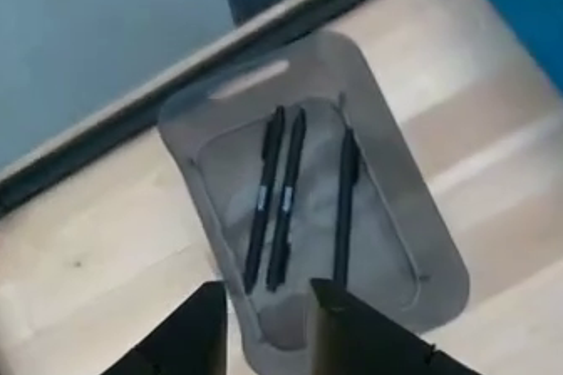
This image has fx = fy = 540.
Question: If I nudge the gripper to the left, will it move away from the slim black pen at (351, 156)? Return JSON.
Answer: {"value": true}

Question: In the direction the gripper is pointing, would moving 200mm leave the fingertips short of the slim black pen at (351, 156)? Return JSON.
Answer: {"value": true}

